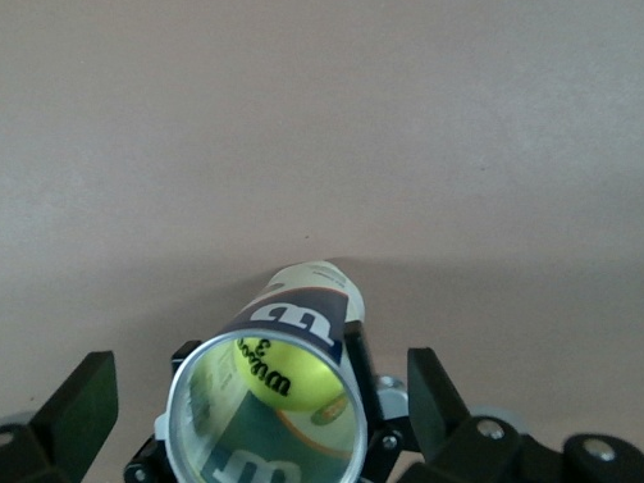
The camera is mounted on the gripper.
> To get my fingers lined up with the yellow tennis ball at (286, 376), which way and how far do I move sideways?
0.7 cm right
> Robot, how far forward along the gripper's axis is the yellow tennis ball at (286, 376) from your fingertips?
around 5.0 cm
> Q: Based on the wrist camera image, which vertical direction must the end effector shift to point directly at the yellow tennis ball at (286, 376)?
down
